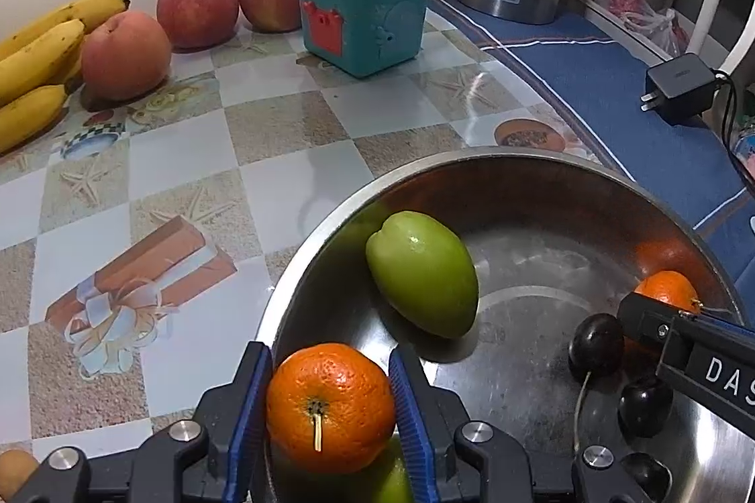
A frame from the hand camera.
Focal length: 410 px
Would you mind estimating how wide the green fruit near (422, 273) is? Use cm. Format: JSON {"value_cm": 3.7}
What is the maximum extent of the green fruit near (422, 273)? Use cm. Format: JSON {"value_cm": 5.2}
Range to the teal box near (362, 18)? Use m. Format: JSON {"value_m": 0.238}
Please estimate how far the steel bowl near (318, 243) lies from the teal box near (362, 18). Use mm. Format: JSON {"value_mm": 169}
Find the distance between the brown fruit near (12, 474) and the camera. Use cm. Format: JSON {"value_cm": 11.2}
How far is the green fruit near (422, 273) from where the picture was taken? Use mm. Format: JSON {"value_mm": 148}
